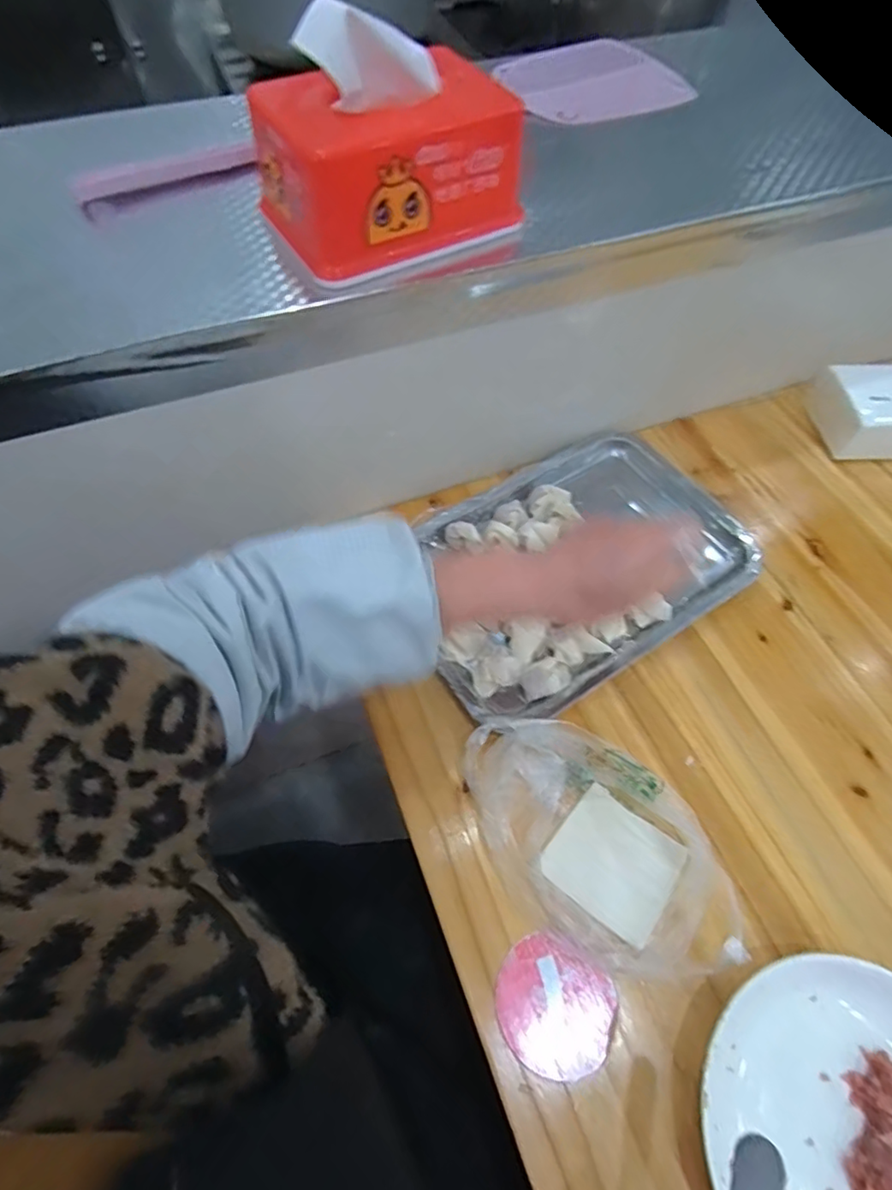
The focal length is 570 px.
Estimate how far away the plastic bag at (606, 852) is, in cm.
38.7
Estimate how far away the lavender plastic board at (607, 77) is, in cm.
53.2
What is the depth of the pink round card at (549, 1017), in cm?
35.4
